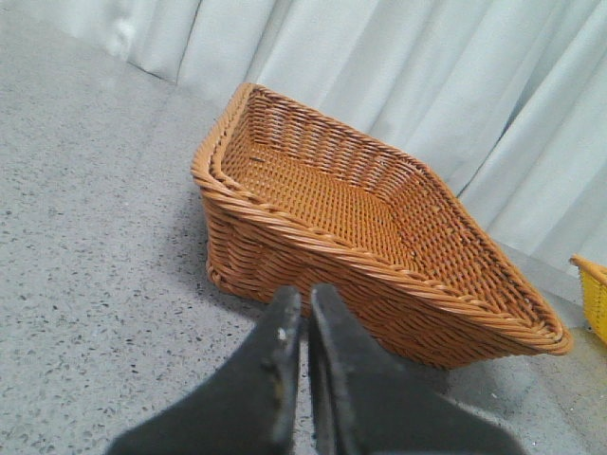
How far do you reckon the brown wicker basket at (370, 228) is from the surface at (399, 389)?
385 mm

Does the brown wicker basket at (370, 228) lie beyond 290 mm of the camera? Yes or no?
yes

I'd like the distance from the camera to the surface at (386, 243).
434 mm

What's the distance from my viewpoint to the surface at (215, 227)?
244 mm

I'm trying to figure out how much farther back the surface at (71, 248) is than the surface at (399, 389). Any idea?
174 mm

